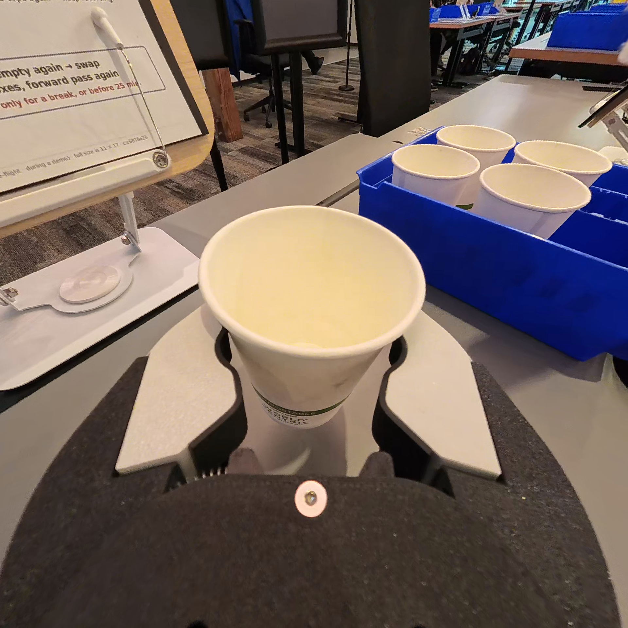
**Question:** Tell me: the point at column 131, row 315 or the point at column 249, row 390, which is nearer the camera?
(1) the point at column 249, row 390 (2) the point at column 131, row 315
**Answer:** (1) the point at column 249, row 390

**Question:** how far is it the point at column 622, row 604 to the point at column 131, row 315
(1) 63 cm (2) 43 cm
**Answer:** (2) 43 cm

**Question:** Is the point at column 35, row 399 more distant from the camera than 13 cm?
(1) No (2) Yes
**Answer:** (2) Yes

